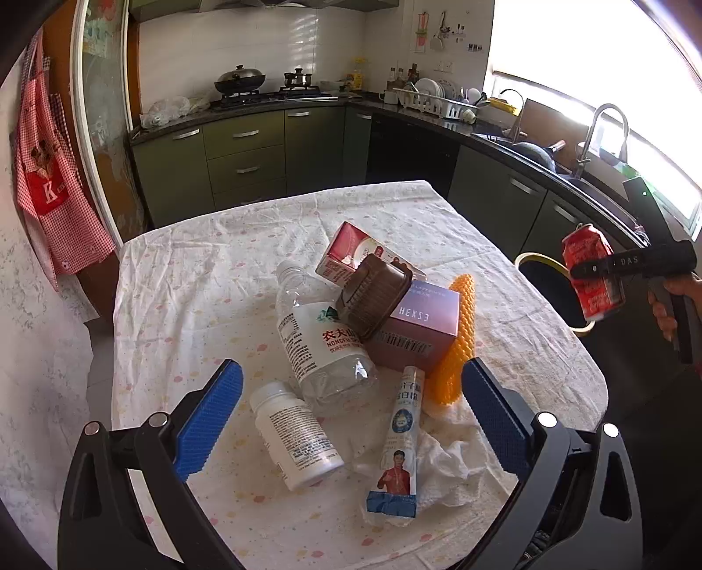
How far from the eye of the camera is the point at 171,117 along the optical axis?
1078 millimetres

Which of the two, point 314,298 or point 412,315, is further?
point 314,298

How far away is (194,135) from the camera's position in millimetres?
1065

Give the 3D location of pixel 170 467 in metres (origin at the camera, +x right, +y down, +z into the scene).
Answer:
(-0.045, 0.045, 0.046)

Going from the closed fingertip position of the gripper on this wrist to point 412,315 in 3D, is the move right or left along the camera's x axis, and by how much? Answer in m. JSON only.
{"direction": "right", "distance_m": 0.051}

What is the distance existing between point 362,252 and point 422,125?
104.6 centimetres

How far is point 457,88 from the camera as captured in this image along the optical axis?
1203 millimetres

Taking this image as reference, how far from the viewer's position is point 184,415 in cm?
6.8

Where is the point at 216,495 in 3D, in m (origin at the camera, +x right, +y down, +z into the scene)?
(-0.109, 0.171, 0.155)

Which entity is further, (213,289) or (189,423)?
(213,289)

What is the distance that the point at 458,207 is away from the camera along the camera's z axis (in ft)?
3.387

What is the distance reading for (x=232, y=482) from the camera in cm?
16.6

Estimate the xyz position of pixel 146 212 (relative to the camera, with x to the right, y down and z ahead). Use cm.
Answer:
(-114.1, -43.4, 116.7)

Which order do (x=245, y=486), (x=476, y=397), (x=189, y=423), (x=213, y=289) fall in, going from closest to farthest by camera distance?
(x=189, y=423) → (x=476, y=397) → (x=245, y=486) → (x=213, y=289)

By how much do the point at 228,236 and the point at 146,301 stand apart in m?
0.166

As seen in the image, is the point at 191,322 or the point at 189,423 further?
the point at 191,322

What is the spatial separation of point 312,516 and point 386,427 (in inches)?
3.97

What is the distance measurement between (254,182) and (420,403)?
155.8 centimetres

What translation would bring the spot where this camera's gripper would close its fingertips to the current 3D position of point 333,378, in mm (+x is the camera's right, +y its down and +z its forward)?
(-11, 30, 60)

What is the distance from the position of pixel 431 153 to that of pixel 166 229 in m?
1.064

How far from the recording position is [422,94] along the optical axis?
3.778 feet

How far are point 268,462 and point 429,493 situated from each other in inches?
5.16

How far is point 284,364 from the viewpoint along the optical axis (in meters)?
0.254

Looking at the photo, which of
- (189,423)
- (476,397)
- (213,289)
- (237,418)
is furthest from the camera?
(213,289)

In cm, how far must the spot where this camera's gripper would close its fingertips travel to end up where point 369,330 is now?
7.7

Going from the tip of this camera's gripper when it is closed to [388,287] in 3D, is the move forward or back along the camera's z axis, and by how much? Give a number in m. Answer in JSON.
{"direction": "forward", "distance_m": 0.066}

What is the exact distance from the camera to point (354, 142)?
1470mm
